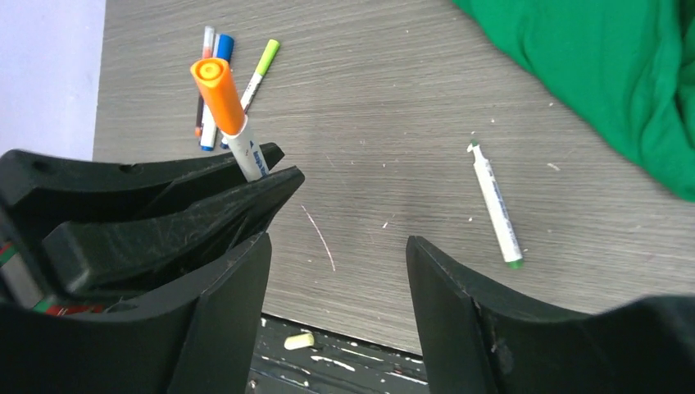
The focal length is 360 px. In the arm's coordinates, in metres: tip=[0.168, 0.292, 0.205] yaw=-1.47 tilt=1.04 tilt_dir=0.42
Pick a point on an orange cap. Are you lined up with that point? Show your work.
Orange cap: at (211, 71)
Where the gripper would land, going straight down: (440, 237)
Offset right in the image ≈ -0.018 m
Offset up in the image ≈ 0.058 m
Image right, in the arm's axes = (cos(yaw), sin(yaw)) = (cos(-1.47), sin(-1.47)) = (0.101, -0.995)
Image up, in the arm's axes = (-sin(yaw), cos(yaw)) = (0.995, 0.101)
Move = offset right · image right + offset up · image up = -0.018 · (0.101, -0.995) + 0.058 · (0.995, 0.101) = (0.056, 0.024) m
Goal = tip + move = (0.168, 0.292) + (0.056, 0.024) = (0.224, 0.316) m
Distance to move = √(0.056² + 0.024²) = 0.061 m
Lined up (within 0.02 m)? 0.061 ≥ 0.02, so no
